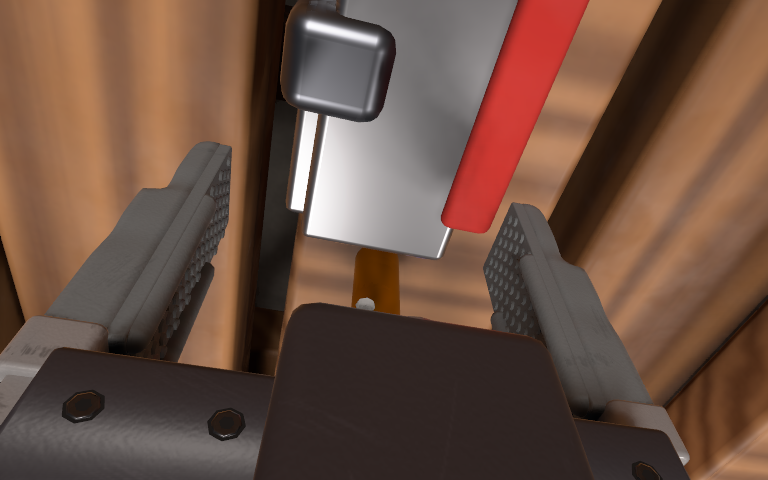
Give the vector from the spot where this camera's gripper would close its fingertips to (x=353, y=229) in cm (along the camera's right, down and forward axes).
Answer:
(-0.7, 0.5, 3.6)

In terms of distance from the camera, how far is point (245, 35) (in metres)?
0.220

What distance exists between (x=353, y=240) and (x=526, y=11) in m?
0.101

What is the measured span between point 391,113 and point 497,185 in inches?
1.81

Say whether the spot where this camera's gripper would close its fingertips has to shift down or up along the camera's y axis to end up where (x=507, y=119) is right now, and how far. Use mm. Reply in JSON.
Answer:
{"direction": "up", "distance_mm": 30}

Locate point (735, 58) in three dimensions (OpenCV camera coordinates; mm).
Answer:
(158, -82, 223)

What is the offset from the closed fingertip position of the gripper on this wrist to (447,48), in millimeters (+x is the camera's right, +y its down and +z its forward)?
(25, -50, -5)

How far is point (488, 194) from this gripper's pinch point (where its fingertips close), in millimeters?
49

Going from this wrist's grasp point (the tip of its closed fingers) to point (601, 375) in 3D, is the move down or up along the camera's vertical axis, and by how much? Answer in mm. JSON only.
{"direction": "down", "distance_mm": 37}

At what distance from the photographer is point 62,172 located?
26.1 cm

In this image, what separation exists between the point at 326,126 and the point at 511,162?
0.065 metres

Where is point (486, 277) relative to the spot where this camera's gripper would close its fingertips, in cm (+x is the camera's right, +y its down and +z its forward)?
(3.9, 2.2, 0.8)

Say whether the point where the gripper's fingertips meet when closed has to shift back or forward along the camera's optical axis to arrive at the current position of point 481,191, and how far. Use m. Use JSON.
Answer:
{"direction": "forward", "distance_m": 0.021}

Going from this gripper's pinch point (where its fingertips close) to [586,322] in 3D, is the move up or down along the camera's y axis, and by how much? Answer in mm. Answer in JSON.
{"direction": "down", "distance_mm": 28}

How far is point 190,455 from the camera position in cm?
6.1

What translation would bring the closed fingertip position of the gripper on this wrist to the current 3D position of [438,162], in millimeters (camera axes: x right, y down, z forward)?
(24, -19, 18)

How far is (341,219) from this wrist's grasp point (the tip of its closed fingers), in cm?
3.5

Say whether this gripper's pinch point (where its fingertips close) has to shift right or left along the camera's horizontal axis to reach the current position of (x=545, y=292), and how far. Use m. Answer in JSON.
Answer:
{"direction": "right", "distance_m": 0.045}

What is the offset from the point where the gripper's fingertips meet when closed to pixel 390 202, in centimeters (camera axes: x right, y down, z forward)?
(0.7, -0.5, 2.9)

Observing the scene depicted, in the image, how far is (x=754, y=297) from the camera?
1.018 feet
